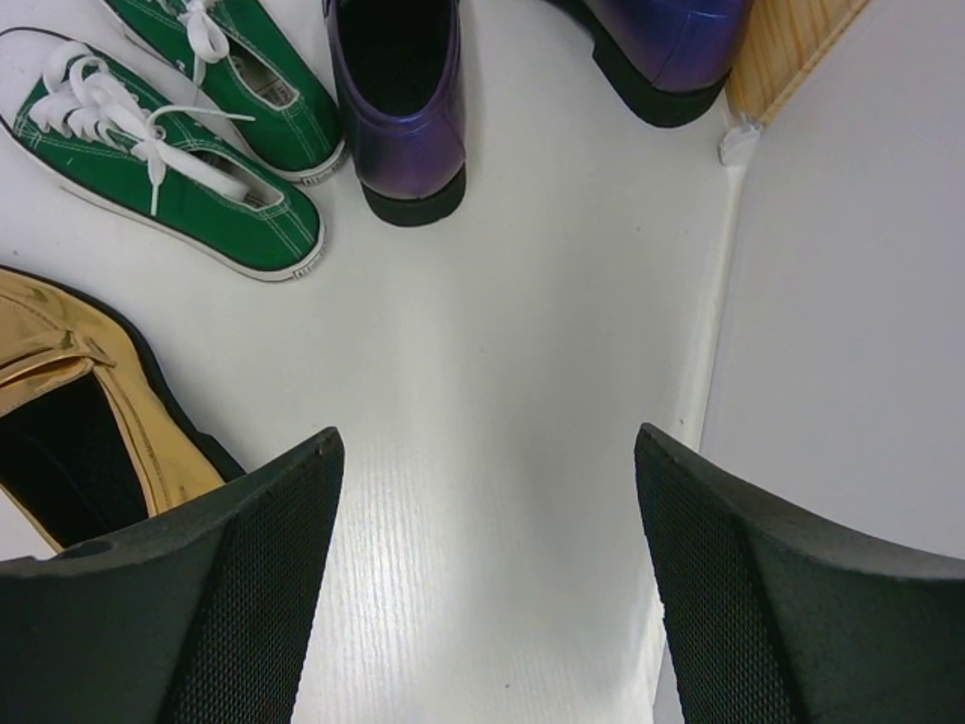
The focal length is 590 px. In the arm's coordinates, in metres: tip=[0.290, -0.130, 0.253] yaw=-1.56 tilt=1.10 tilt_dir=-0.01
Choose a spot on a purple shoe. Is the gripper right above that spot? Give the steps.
Purple shoe: pixel (397, 59)
Going straight down, the gripper lands at: (474, 473)
Error right in the image ≈ -0.048 m
Error up in the image ≈ 0.242 m
Image right, in the arm's axes = (cos(yaw), sin(yaw)) = (cos(-1.56), sin(-1.56)) = (0.011, -1.000)
Image up, in the arm's axes = (-sin(yaw), cos(yaw)) = (1.000, 0.011)
Move = error right × image right + error up × image up = -0.048 × (0.011, -1.000) + 0.242 × (1.000, 0.011) = (0.241, 0.051) m
Target = tip + move = (0.290, -0.130) + (0.241, 0.051) = (0.531, -0.079) m
Distance to move = √(0.241² + 0.051²) = 0.246 m
Lined up (within 0.02 m)? 0.246 ≥ 0.02, so no
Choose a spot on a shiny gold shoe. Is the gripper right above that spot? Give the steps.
Shiny gold shoe: pixel (101, 453)
Going straight down, the gripper lands at: (474, 473)
Error right in the image ≈ -0.222 m
Error up in the image ≈ 0.009 m
Image right, in the arm's axes = (cos(yaw), sin(yaw)) = (cos(-1.56), sin(-1.56)) = (0.011, -1.000)
Image up, in the arm's axes = (-sin(yaw), cos(yaw)) = (1.000, 0.011)
Move = error right × image right + error up × image up = -0.222 × (0.011, -1.000) + 0.009 × (1.000, 0.011) = (0.007, 0.222) m
Target = tip + move = (0.290, -0.130) + (0.007, 0.222) = (0.297, 0.092) m
Distance to move = √(0.007² + 0.222²) = 0.222 m
Lined up (within 0.02 m)? 0.222 ≥ 0.02, so no
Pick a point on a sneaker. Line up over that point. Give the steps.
Sneaker: pixel (128, 151)
Going straight down, the gripper lands at: (474, 473)
Error right in the image ≈ -0.211 m
Error up in the image ≈ 0.188 m
Image right, in the arm's axes = (cos(yaw), sin(yaw)) = (cos(-1.56), sin(-1.56)) = (0.011, -1.000)
Image up, in the arm's axes = (-sin(yaw), cos(yaw)) = (1.000, 0.011)
Move = error right × image right + error up × image up = -0.211 × (0.011, -1.000) + 0.188 × (1.000, 0.011) = (0.186, 0.213) m
Target = tip + move = (0.290, -0.130) + (0.186, 0.213) = (0.476, 0.083) m
Distance to move = √(0.186² + 0.213²) = 0.283 m
Lined up before moving (within 0.02 m)? 0.283 ≥ 0.02, so no
